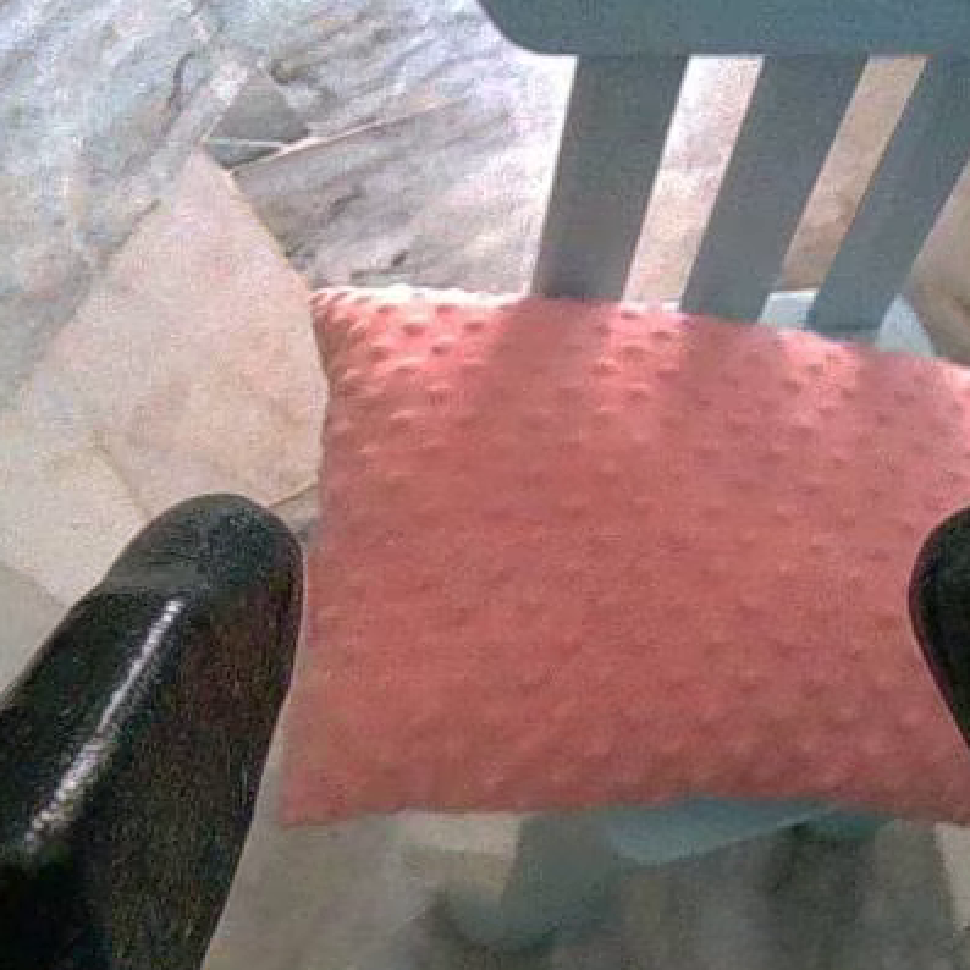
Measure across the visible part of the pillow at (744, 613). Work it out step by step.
Physical span ≈ 21.4 cm
Edges: (734, 796), (761, 327)
Span in the image = √((761 − 734)² + (796 − 327)²) = 470 px
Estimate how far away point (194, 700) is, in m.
0.073
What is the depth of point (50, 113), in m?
0.870
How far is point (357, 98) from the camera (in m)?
0.959
